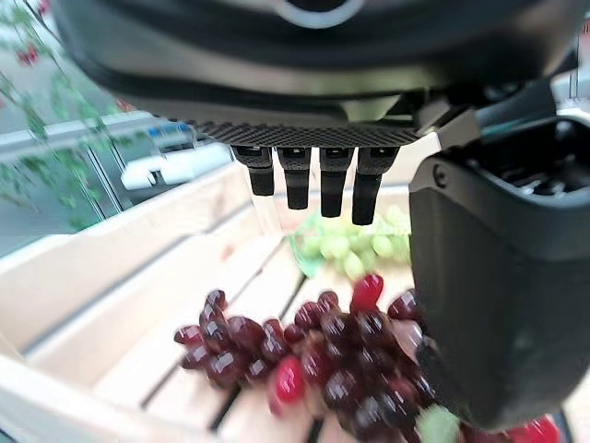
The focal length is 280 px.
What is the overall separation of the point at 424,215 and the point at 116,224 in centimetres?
28.4

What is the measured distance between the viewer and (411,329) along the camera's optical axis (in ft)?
0.519

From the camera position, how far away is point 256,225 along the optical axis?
0.402 meters

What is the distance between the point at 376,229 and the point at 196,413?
0.218 metres

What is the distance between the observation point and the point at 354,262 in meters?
0.277

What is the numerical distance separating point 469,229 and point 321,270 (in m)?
0.236

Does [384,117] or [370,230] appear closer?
[384,117]

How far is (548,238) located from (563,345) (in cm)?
2.6

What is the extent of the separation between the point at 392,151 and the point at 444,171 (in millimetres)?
55

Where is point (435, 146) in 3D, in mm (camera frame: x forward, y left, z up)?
(316, -140, 93)

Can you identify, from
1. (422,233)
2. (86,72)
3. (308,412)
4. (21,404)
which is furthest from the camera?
(308,412)

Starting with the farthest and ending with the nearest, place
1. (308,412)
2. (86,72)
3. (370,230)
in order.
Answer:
1. (370,230)
2. (308,412)
3. (86,72)

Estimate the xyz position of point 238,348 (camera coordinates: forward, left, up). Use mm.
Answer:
(194, 50, -82)

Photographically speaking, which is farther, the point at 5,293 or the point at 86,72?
the point at 5,293

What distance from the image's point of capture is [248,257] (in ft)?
1.136

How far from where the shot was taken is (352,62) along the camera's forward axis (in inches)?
1.75

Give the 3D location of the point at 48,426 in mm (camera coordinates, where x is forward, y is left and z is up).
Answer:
(109, 104, -78)

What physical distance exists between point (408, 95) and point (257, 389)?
0.663 feet

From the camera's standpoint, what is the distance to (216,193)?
37.1cm

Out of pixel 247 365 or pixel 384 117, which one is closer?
pixel 384 117

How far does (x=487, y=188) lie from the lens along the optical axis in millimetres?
52

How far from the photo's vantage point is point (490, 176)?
5.3cm

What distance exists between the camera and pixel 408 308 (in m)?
0.171
